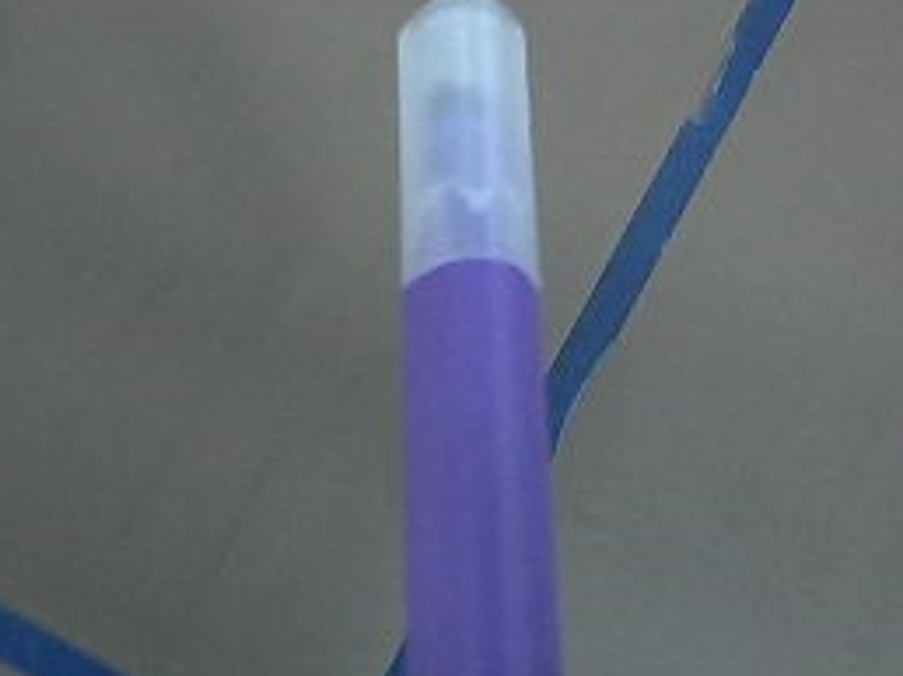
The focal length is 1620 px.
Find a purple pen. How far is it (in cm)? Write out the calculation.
Location: (481, 520)
Edge pixels: (409, 541), (552, 533)
Span in pixels = √((552 - 409)² + (541 - 533)²) = 143 px
Actual span ≈ 1.5 cm
Distance = focal length × actual span / span in pixels = 1620 × 1.5 / 143 = 17.0 cm
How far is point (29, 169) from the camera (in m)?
0.36
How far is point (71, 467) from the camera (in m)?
0.35
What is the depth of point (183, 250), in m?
0.36
